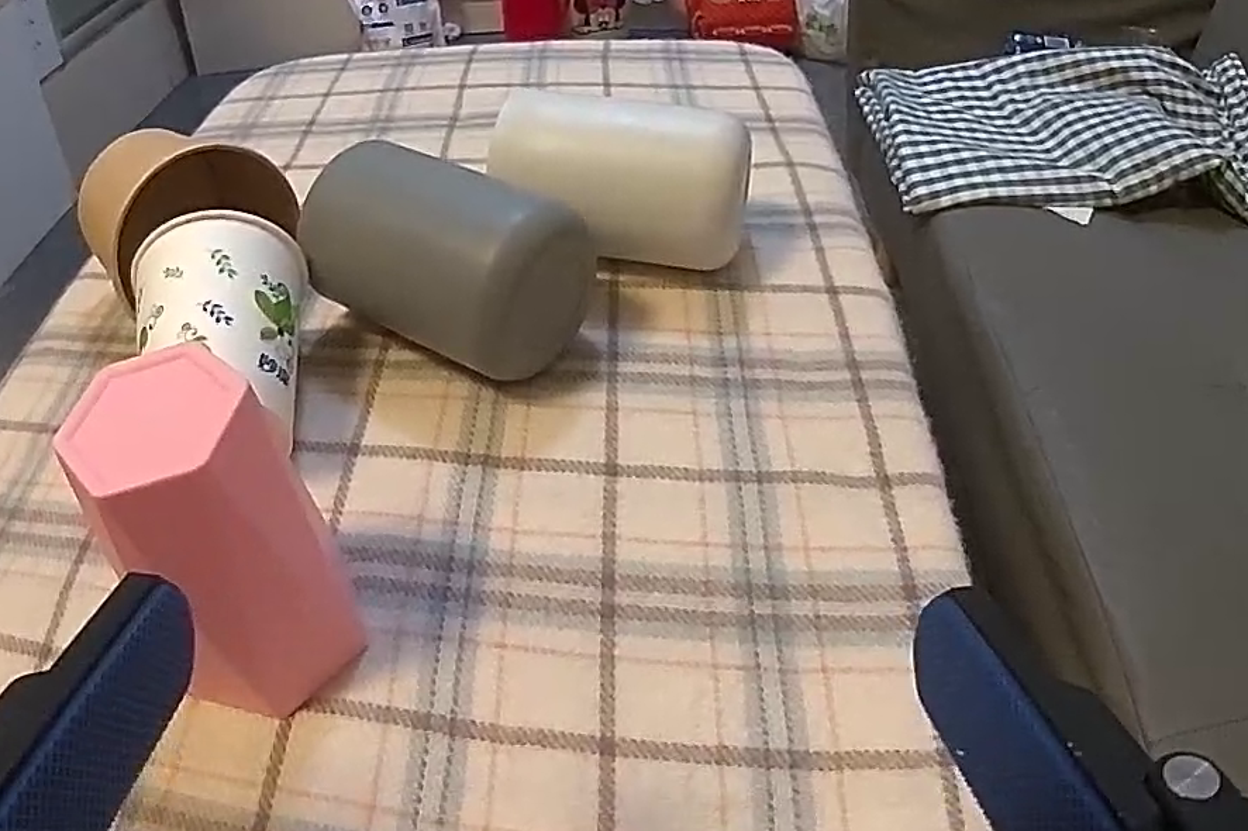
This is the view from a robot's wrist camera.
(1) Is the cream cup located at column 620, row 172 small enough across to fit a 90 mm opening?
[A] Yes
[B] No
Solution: A
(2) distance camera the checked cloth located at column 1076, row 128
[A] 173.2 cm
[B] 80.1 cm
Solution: B
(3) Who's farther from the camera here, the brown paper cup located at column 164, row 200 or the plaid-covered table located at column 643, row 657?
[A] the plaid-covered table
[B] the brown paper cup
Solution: B
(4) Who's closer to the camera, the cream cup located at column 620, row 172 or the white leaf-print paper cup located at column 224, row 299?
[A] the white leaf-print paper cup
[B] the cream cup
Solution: A
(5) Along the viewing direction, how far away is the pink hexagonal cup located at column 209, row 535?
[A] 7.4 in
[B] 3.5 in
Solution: A
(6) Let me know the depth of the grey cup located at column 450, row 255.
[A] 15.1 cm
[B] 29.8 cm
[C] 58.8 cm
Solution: B
